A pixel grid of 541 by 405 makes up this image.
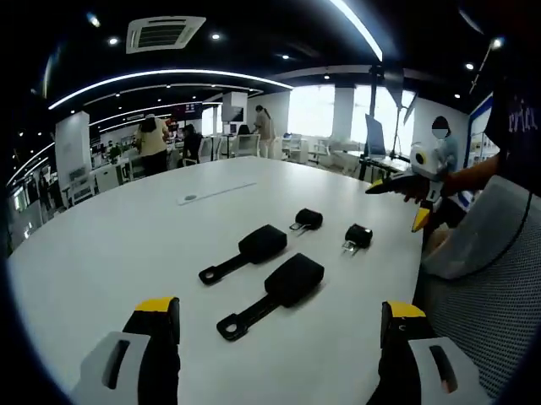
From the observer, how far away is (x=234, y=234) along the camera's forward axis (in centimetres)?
33.0

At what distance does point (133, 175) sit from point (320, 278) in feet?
7.749

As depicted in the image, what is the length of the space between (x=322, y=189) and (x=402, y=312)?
20.98 inches

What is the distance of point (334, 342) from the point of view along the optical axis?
15.4 centimetres

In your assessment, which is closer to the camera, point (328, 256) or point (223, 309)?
point (223, 309)

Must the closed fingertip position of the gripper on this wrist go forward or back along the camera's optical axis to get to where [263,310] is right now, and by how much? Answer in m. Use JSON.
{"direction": "forward", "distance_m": 0.074}

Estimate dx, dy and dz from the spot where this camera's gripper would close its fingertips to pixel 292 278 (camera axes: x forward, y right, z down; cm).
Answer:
(8.9, 1.4, 1.8)

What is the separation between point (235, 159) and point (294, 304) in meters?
0.912

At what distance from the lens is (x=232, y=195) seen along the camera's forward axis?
0.499 m

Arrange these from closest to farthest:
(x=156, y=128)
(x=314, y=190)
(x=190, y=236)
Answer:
1. (x=190, y=236)
2. (x=314, y=190)
3. (x=156, y=128)

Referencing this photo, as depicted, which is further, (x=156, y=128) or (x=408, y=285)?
(x=156, y=128)

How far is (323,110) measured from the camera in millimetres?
4091

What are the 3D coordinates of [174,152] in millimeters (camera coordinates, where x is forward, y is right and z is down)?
(1938, -1342, -823)

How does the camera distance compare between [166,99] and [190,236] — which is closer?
[190,236]

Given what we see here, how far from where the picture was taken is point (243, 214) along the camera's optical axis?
1.315 feet

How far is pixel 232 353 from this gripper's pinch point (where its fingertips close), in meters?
0.099

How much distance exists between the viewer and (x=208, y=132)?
5.047m

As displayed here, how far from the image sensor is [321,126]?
4.288m

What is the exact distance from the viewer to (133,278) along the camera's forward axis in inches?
7.57

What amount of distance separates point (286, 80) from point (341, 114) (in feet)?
6.529

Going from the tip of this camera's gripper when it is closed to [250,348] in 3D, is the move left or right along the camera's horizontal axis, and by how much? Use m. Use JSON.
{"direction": "left", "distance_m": 0.032}

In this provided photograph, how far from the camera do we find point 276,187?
1.857 ft

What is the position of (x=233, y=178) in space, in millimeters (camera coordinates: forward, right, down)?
(641, -164, -138)

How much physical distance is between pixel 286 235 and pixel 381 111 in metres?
4.129

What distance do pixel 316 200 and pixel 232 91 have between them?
5.875m

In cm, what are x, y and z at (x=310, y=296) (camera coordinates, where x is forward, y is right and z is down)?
(21.4, 4.3, 10.6)

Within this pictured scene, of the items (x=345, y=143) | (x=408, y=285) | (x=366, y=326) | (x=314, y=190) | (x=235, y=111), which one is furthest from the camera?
(x=345, y=143)
